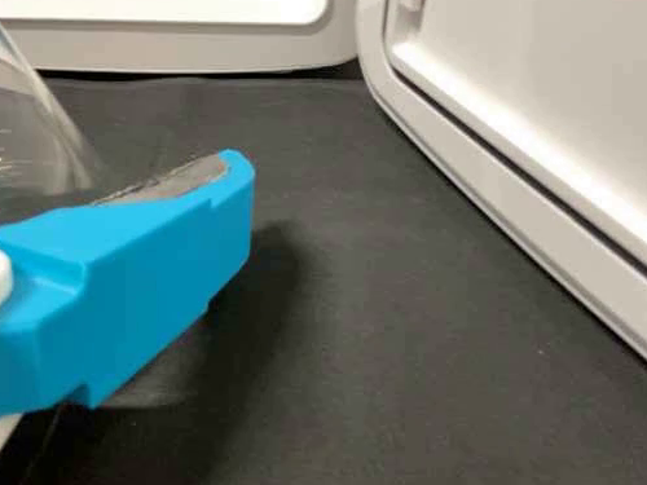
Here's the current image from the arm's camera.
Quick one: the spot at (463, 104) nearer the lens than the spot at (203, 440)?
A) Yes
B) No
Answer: B
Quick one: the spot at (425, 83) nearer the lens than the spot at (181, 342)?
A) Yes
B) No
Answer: B
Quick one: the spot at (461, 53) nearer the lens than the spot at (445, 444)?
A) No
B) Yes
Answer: A
